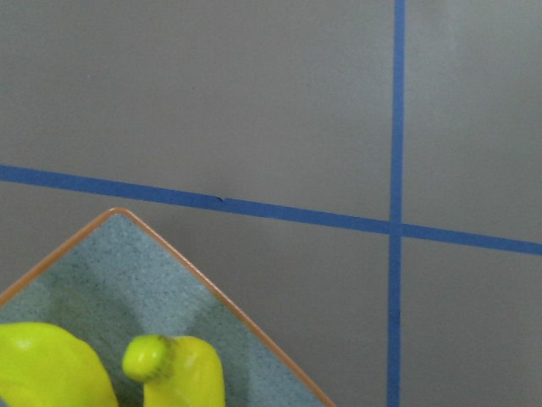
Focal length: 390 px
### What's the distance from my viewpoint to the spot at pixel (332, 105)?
34.5 cm

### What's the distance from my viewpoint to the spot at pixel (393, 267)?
32.0 cm

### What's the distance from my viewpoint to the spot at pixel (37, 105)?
28.7 cm

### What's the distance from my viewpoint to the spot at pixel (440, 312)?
32.0 cm

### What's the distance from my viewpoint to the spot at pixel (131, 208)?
28.4 cm

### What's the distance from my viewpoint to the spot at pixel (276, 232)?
30.5 cm

